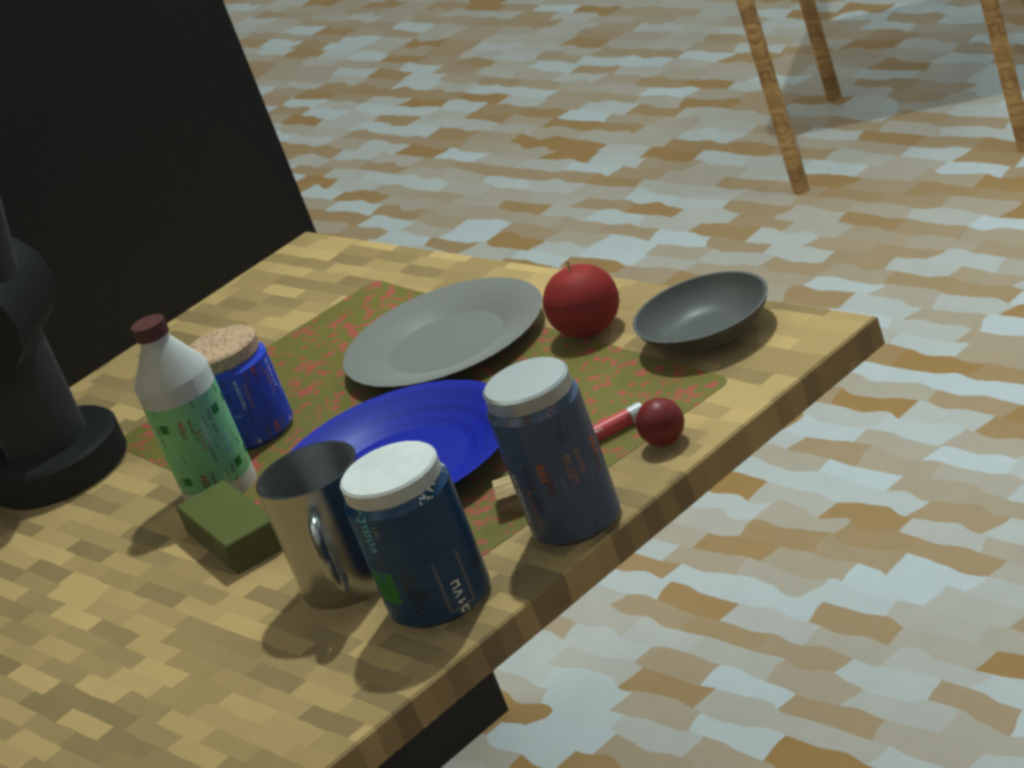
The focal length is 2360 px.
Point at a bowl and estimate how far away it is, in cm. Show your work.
Pixel: (701, 311)
Edge pixels: (637, 334), (767, 291)
Apparent size = √((767 - 637)² + (334 - 291)²) = 137 px
Physical size ≈ 11.9 cm
Distance from the camera = focal length · physical size / apparent size = 2360 · 11.9 / 137 = 205.0 cm
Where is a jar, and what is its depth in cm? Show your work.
Pixel: (551, 451)
Edge pixels: (518, 362), (584, 540)
Apparent size = √((584 - 518)² + (540 - 362)²) = 190 px
Physical size ≈ 14.7 cm
Distance from the camera = focal length · physical size / apparent size = 2360 · 14.7 / 190 = 182.6 cm
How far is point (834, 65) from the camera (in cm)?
442.4
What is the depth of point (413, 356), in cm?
221.8
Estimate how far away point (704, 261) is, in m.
3.86
